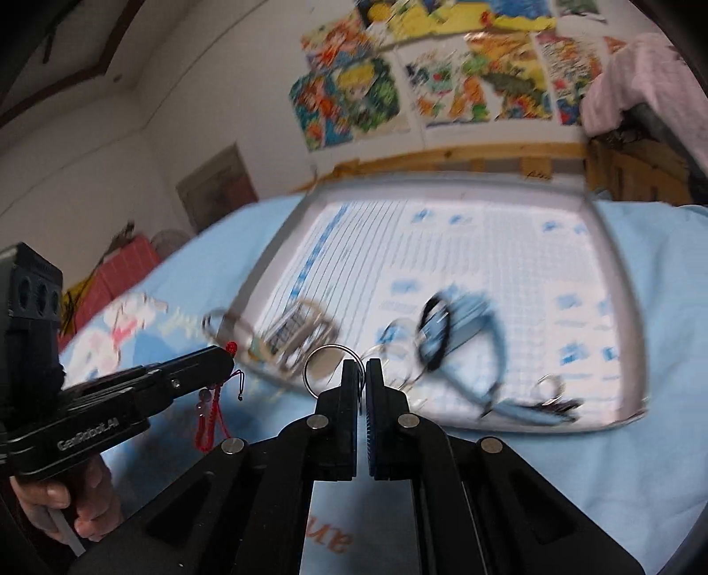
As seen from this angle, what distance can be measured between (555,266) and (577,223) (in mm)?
87

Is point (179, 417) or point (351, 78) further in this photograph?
point (351, 78)

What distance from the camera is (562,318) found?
0.17m

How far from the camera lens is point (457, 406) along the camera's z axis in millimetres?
165

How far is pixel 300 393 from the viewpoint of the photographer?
8.08 inches

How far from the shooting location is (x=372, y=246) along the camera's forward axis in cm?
28.1

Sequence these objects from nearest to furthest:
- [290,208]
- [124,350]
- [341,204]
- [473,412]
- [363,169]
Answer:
1. [473,412]
2. [124,350]
3. [341,204]
4. [290,208]
5. [363,169]

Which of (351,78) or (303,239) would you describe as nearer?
(303,239)

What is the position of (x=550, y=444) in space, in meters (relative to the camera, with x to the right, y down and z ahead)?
(0.120, 0.090, 0.118)

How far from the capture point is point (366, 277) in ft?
0.85

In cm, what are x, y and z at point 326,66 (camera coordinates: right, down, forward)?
(-13.0, -100.0, 84.9)

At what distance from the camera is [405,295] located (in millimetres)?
232

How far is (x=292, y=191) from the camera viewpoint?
1.36m

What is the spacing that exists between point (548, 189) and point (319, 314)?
11.09 inches

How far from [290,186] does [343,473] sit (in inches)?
58.22

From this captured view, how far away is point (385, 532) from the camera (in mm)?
105

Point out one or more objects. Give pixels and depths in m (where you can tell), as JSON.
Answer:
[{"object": "blue watch", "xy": [482, 323], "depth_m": 0.175}, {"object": "bracelet", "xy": [213, 414]}, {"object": "tray", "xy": [620, 283]}]

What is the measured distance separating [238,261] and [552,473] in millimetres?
388
